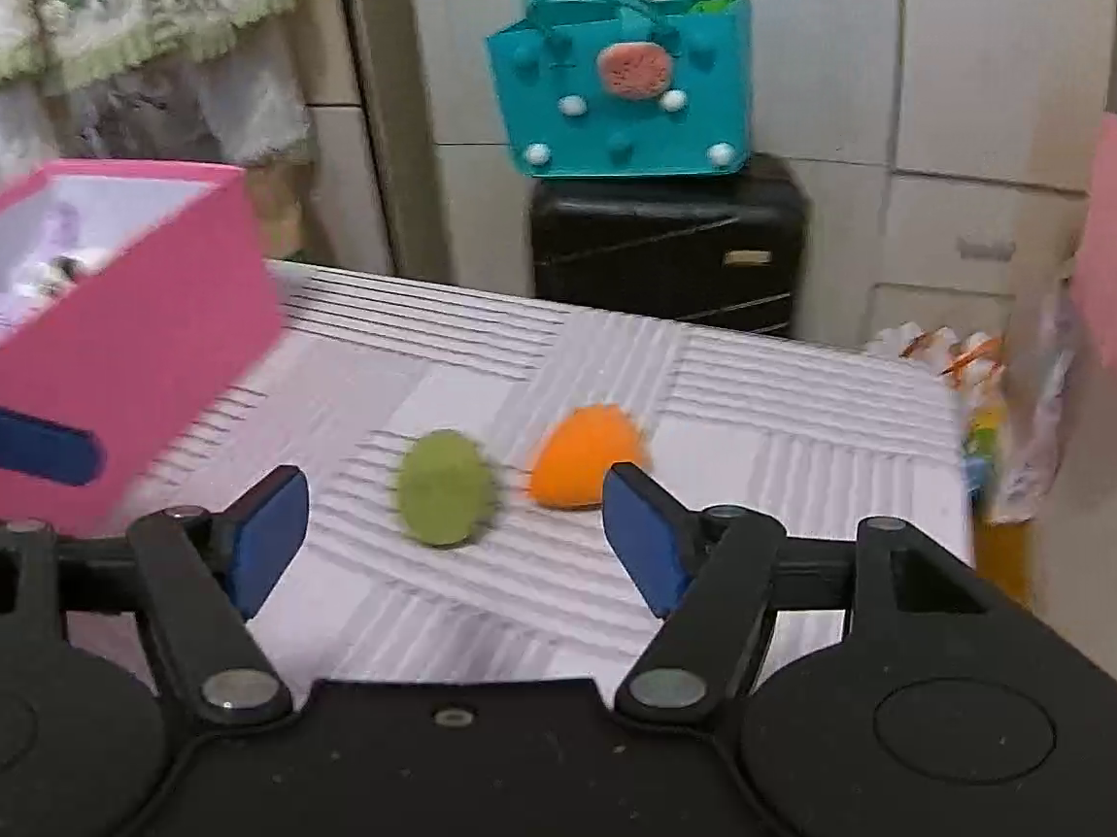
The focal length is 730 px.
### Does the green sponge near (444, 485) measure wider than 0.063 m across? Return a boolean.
false

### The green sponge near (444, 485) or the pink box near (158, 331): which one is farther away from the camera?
pink box

